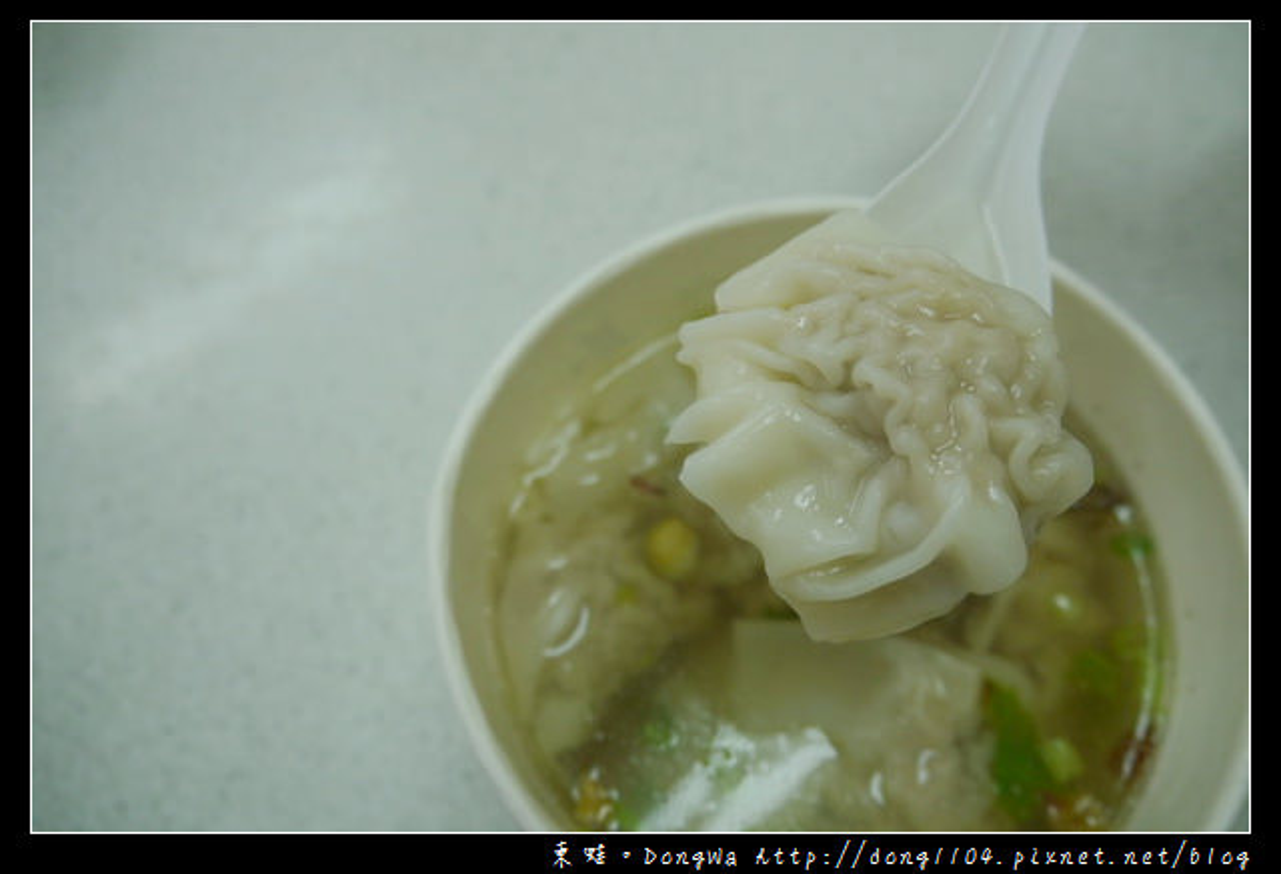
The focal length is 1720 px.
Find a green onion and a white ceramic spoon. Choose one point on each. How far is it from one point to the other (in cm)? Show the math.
Green onion: pixel (1015, 755), depth ≈ 29.3 cm
White ceramic spoon: pixel (989, 167), depth ≈ 28.0 cm
Difference in the image plane ≈ 9.9 cm
Depth difference = 29.3 - 28.0 = 1.3 cm
Total distance = √(difference in the image plane² + depth difference²) = √(9.9² + 1.3²) = 10.0 cm
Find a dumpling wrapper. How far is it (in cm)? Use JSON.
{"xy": [877, 429], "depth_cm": 24.9}
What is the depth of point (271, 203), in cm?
35.2
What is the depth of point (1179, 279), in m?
0.334
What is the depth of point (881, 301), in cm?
25.1
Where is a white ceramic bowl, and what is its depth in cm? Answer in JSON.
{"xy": [1097, 387], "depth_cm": 29.3}
